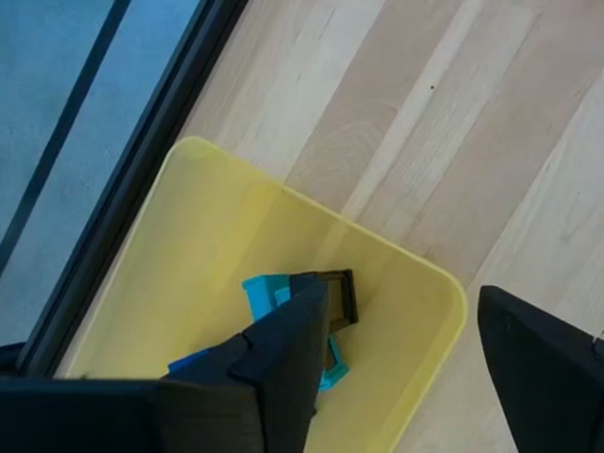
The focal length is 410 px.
**What left-right shift would put the TCP in line with the dark clip located at (x=340, y=296) (cm)? Return JSON. Positive means left.**
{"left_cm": 2.5}

**20 centimeters forward along the gripper axis — would that still leave it short of the dark clip located at (x=340, y=296)? Return JSON.**
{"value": false}

